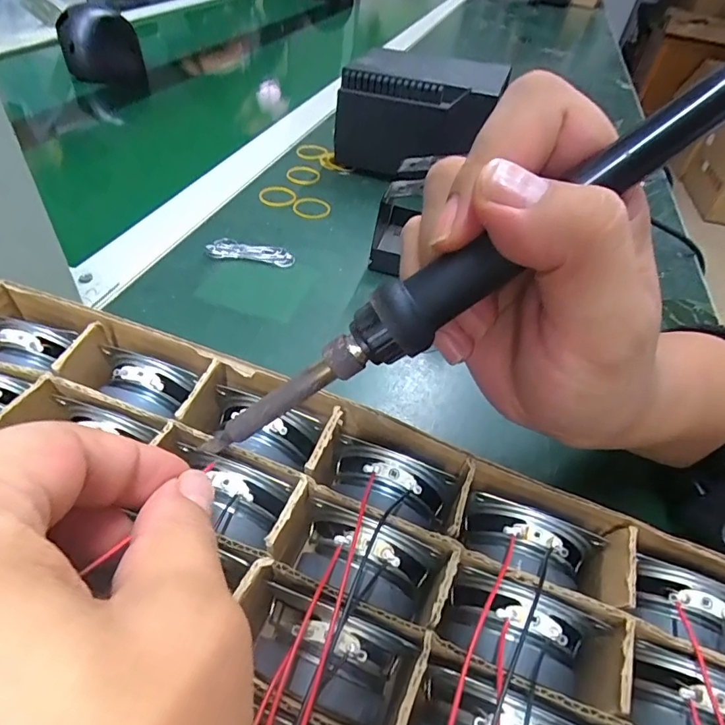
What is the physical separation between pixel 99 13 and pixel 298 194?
0.392m

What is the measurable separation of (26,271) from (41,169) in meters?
0.945

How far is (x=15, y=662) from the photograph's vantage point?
0.212ft

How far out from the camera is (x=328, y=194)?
1.371ft

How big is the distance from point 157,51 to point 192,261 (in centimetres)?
157.5

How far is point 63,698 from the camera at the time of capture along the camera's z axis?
0.211ft

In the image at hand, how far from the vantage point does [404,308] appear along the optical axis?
0.133 metres

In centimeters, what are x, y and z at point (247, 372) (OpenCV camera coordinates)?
(-4.9, 0.4, 20.0)

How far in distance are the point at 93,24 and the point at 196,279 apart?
46.3 cm

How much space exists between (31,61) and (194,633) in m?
0.888

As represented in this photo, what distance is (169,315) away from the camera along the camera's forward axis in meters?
0.288

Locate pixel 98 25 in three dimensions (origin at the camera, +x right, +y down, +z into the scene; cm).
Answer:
(-30.9, -39.5, 55.3)

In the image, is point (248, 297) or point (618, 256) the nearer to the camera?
point (618, 256)

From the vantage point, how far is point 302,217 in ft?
1.286

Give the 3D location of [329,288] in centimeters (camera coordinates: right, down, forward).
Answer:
(-2.2, -5.1, 32.5)

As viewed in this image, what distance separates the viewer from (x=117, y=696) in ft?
0.223

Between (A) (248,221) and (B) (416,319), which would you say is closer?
(B) (416,319)

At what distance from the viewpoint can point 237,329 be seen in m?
0.290

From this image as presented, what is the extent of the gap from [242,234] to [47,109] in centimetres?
50.9

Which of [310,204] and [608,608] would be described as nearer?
[608,608]

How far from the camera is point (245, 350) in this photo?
0.924ft

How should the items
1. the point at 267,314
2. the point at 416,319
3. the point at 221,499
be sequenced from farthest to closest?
the point at 267,314 > the point at 221,499 > the point at 416,319

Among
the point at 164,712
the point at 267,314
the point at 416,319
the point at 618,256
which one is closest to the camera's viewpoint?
the point at 164,712
